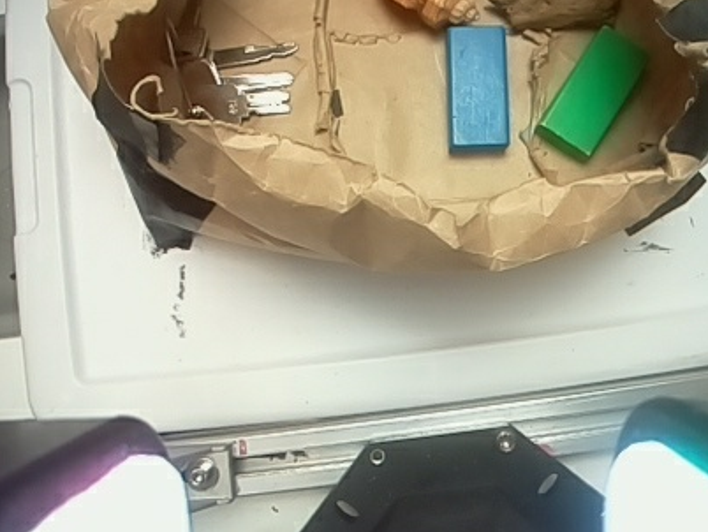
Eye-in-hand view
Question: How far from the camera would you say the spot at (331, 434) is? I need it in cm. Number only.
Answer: 29

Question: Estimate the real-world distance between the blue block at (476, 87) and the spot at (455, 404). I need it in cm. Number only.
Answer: 16

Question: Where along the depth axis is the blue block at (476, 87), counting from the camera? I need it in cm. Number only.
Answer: 28

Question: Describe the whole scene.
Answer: An open, crumpled brown paper bag sits on a white surface, holding a set of keys, a blue block, a green block and a spiral orange shell at the top edge. Black tape is stuck to parts of the bag. Below it are a metal rail and dark gripper parts, with bright glowing areas in the lower corners.

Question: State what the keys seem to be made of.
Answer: The keys seem to be made of metal.

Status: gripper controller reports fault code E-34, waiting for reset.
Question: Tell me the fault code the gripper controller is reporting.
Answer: E-34

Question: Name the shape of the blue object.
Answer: A rectangular block

